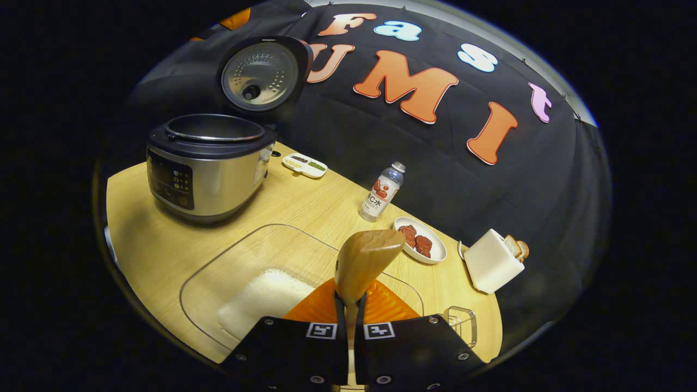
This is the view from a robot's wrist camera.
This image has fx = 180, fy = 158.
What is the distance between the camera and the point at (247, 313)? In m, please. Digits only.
0.143
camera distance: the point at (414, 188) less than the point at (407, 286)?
no
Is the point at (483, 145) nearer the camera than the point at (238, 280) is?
no
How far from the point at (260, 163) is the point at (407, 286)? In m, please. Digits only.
0.384
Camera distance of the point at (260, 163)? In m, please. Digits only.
0.251
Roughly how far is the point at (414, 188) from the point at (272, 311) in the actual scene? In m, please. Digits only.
0.689
